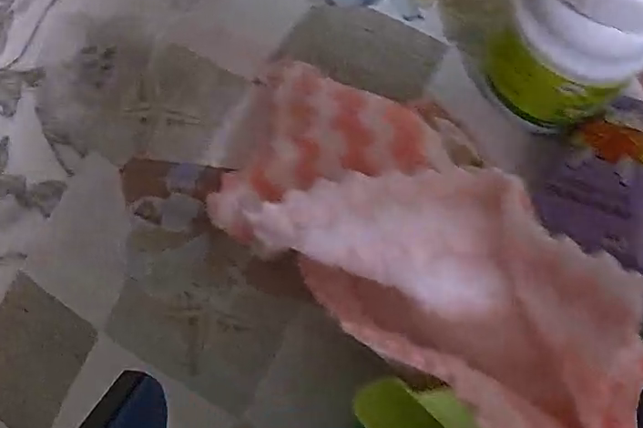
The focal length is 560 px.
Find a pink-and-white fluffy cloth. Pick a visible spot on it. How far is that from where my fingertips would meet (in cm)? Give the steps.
Where the fingertips would meet: at (397, 362), depth ≈ 13.1 cm
Pink-and-white fluffy cloth: at (433, 259), depth ≈ 15.7 cm
Ahead = object depth − fingertip depth = 15.7 − 13.1 = 2.6 cm
Right of the fingertips ≈ 1.0 cm
Down from the fingertips ≈ -2.3 cm
Total distance = √(ahead² + right² + down²) = √(2.6² + 1.0² + (-2.3)²) = 3.6 cm
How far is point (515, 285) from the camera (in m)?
0.15
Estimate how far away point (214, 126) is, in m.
0.23
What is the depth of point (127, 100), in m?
0.23
